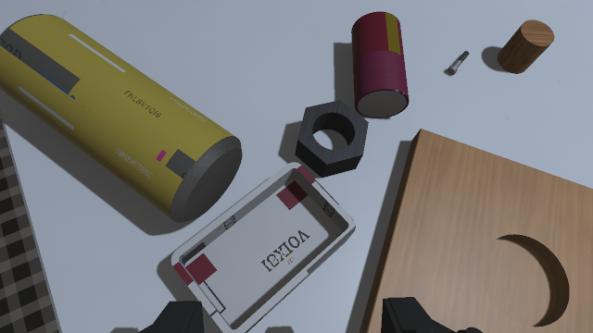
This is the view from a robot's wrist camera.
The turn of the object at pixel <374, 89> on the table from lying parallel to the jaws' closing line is 88 deg.
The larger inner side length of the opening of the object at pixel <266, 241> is 7.7 centimetres.
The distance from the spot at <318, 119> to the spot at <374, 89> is 3.7 centimetres.
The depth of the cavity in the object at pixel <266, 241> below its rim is 1.7 centimetres.
